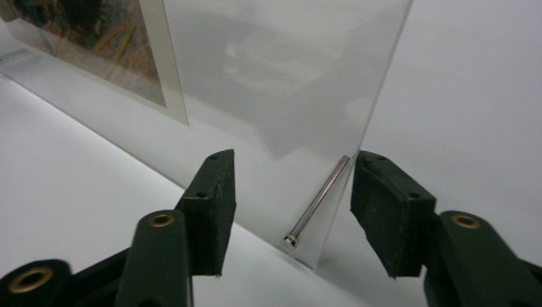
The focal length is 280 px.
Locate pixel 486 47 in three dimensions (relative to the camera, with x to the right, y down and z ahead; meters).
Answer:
(0.175, -0.085, 0.224)

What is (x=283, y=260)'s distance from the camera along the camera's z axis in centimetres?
13.9

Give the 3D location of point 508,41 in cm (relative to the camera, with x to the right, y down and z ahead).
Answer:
(19.4, -9.1, 22.6)

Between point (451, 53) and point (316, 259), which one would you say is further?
point (451, 53)

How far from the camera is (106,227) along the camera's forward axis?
154mm

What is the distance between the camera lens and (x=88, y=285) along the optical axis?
6.0 centimetres

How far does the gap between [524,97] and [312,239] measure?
0.180 m

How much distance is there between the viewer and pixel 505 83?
19.9 cm

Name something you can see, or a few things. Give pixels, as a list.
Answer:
- pane [281, 77]

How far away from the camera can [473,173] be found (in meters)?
0.160

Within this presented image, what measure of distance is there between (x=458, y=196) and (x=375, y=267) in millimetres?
65

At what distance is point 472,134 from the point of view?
0.175m

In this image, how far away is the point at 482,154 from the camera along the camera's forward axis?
0.548 ft

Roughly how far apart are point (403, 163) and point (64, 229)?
19.9cm

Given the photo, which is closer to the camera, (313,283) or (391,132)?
(313,283)

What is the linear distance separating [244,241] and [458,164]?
0.133m

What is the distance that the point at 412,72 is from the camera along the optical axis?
8.39 inches
